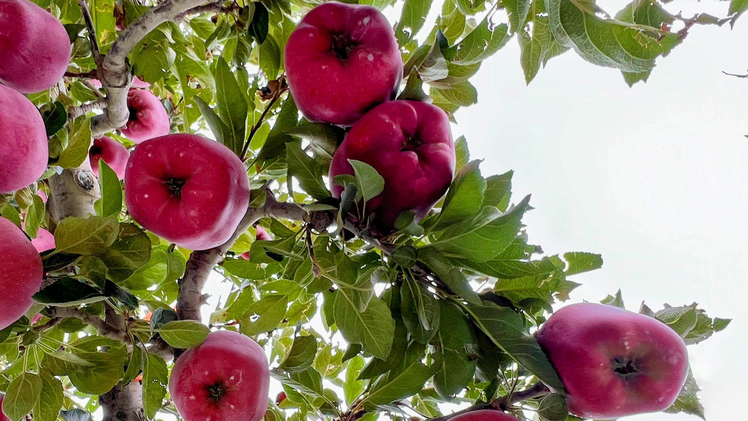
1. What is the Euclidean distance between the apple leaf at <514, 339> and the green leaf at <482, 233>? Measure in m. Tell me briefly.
approx 0.078 m
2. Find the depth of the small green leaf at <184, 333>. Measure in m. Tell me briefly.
0.425 m, roughly.
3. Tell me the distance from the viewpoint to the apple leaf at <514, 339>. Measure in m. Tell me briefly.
Depth: 0.402 m.
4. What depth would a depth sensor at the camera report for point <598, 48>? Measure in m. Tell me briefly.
Estimated at 0.372 m.
